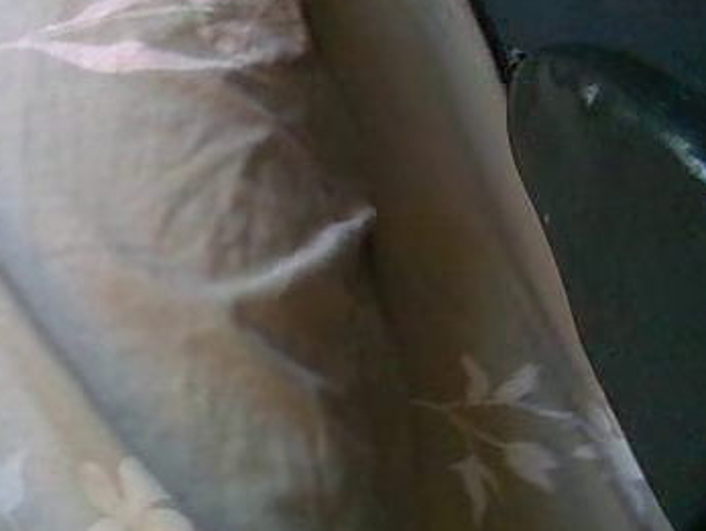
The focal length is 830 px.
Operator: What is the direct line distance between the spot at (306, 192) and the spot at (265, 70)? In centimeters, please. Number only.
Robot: 6.4
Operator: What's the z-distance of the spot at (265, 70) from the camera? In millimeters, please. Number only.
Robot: 362
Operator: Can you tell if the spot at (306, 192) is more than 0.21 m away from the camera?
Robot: Yes.
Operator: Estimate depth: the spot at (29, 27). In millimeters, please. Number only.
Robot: 368
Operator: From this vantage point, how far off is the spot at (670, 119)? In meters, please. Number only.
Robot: 0.075
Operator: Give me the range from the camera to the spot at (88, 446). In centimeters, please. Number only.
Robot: 24.6
